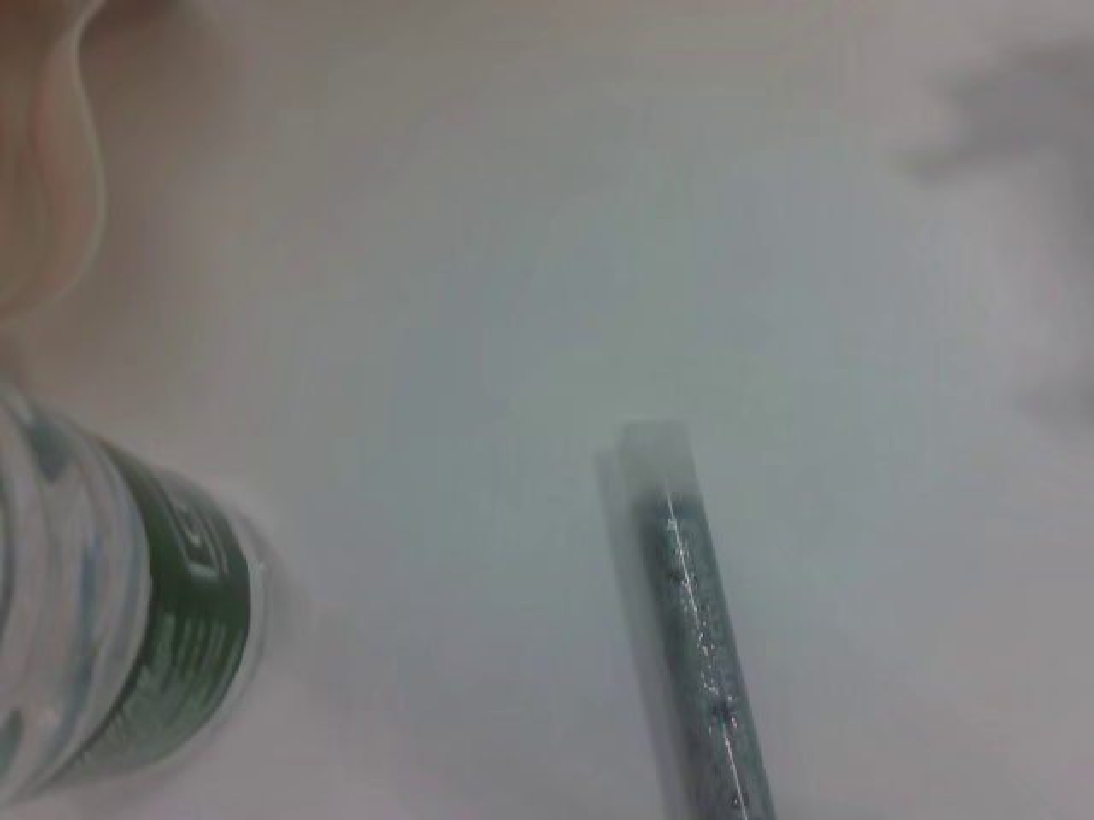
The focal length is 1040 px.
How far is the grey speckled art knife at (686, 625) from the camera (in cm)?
21.7
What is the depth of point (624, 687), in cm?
22.0
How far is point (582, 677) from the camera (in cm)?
22.1
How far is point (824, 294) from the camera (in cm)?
24.0
